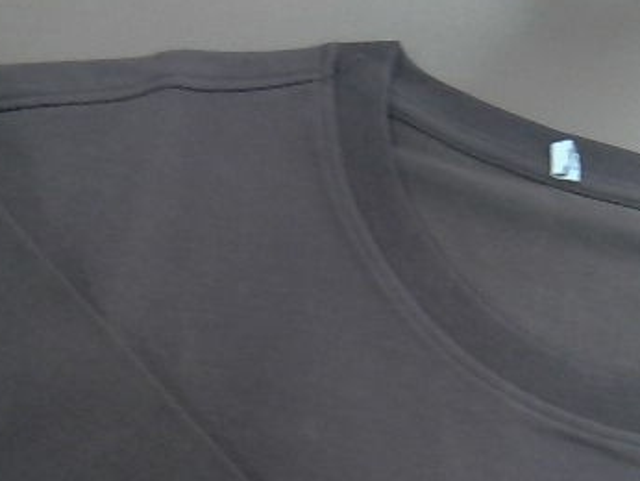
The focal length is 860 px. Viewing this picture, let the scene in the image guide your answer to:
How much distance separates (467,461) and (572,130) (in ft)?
0.408

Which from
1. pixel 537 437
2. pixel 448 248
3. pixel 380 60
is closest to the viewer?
pixel 537 437

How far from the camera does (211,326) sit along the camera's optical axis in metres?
0.228

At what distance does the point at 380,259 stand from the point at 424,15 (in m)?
0.097

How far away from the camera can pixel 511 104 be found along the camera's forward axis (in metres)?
0.292

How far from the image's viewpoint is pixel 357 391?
22.9cm

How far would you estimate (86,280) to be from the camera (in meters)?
0.225

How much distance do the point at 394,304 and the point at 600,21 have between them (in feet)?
0.476

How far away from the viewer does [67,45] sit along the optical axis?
26.0cm

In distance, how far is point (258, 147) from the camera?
0.259m

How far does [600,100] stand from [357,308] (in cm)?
12.4

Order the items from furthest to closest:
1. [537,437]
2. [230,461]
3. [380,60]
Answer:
[380,60], [537,437], [230,461]

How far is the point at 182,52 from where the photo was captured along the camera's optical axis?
0.268 meters

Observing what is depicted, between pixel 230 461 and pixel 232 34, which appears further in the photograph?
pixel 232 34

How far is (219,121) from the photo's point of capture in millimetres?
260

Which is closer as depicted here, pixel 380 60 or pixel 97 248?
pixel 97 248

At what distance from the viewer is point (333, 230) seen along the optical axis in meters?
0.251

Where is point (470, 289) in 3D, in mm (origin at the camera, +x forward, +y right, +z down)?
(253, 44, 14)

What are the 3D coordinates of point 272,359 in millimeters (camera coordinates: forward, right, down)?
(227, -13, 32)

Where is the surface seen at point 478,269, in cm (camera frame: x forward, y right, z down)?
(25.7, 4.7, 0.9)

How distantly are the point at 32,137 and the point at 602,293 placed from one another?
173 millimetres

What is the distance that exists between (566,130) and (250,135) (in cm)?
10.8
